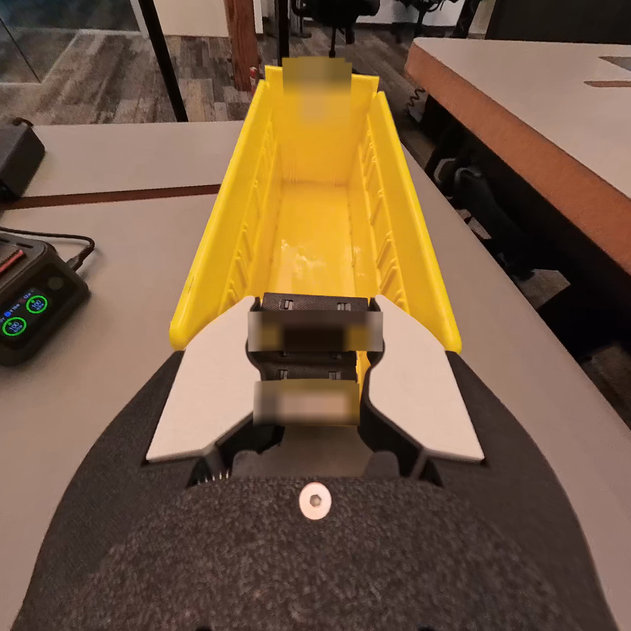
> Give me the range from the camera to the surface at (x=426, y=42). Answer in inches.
Estimated at 13.9 inches.
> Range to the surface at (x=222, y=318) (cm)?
Estimated at 10.7 centimeters.
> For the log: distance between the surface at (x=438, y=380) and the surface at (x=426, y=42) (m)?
It's about 0.485 meters.
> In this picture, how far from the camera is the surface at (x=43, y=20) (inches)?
Depth: 100.2 inches.
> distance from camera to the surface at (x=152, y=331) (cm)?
20.6 centimeters from the camera.
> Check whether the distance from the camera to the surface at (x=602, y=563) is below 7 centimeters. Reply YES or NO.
NO
